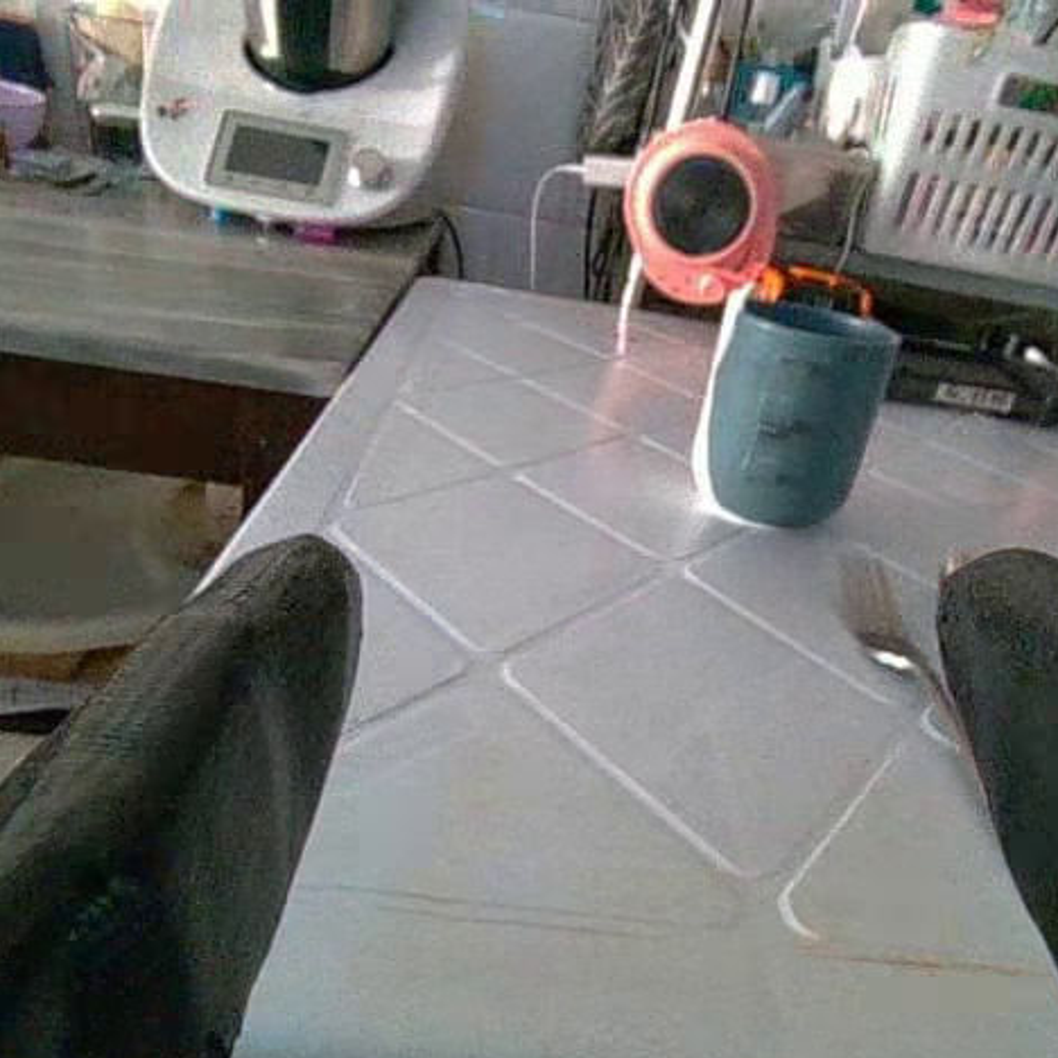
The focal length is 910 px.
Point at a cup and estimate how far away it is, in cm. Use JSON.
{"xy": [799, 374], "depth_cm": 37.0}
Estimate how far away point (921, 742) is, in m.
0.275
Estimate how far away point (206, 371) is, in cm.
52.2
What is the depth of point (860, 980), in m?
0.189
